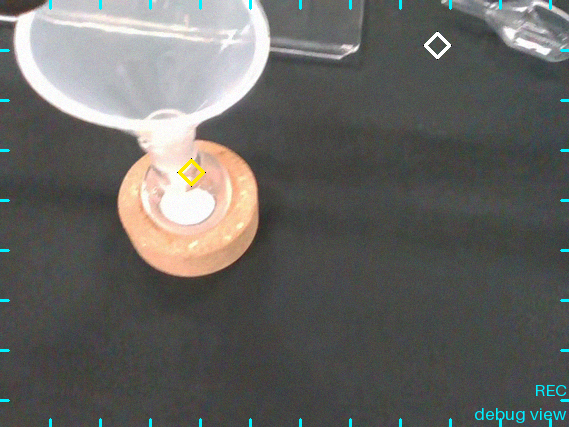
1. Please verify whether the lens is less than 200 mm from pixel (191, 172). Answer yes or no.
no
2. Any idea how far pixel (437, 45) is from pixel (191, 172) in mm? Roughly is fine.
about 237 mm
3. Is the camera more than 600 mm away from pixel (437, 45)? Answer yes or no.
no
